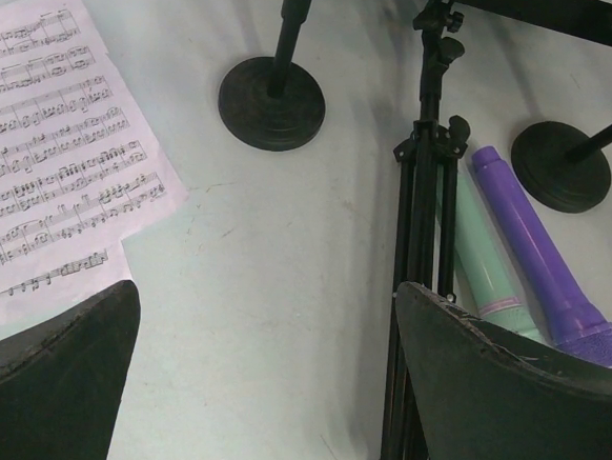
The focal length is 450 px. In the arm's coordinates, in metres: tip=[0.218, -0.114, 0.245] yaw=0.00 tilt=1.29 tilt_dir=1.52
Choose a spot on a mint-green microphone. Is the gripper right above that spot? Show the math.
Mint-green microphone: pixel (501, 310)
Where the gripper would land: (222, 375)
Offset right in the picture ≈ 0.239 m
Offset up in the picture ≈ 0.053 m
Picture right, in the arm's axes = (cos(yaw), sin(yaw)) = (cos(0.00), sin(0.00)) = (1.000, 0.000)
Picture up, in the arm's axes = (-sin(yaw), cos(yaw)) = (0.000, 1.000)
Move = offset right × picture right + offset up × picture up = 0.239 × (1.000, 0.000) + 0.053 × (0.000, 1.000) = (0.239, 0.053) m
Target = tip + move = (0.218, -0.114) + (0.239, 0.053) = (0.457, -0.061) m
Distance to move = √(0.239² + 0.053²) = 0.245 m
Lined up (within 0.02 m)? 0.245 ≥ 0.02, so no
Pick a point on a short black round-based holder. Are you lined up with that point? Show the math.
Short black round-based holder: pixel (271, 102)
Where the gripper would land: (222, 375)
Offset right in the picture ≈ 0.039 m
Offset up in the picture ≈ 0.262 m
Picture right, in the arm's axes = (cos(yaw), sin(yaw)) = (cos(0.00), sin(0.00)) = (1.000, 0.000)
Picture up, in the arm's axes = (-sin(yaw), cos(yaw)) = (0.000, 1.000)
Move = offset right × picture right + offset up × picture up = 0.039 × (1.000, 0.000) + 0.262 × (0.000, 1.000) = (0.039, 0.262) m
Target = tip + move = (0.218, -0.114) + (0.039, 0.262) = (0.257, 0.148) m
Distance to move = √(0.039² + 0.262²) = 0.265 m
Lined up (within 0.02 m)? 0.265 ≥ 0.02, so no
